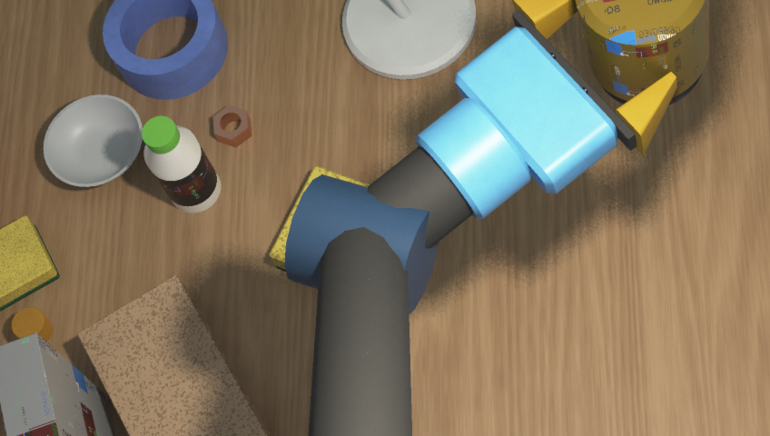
**Question:** Find the depth of the nut at (230, 117). No need to be exact. Say it as you would aloud.
**Answer:** Four feet.

**Question:** Need depth of the bottle at (180, 165) from the camera. No need to be exact. Say it as you would aloud.
**Answer:** Four feet.

**Question:** what depth is the jar at (645, 44) at
No need to be exact. Say it as you would aloud.
**Answer:** Three feet.

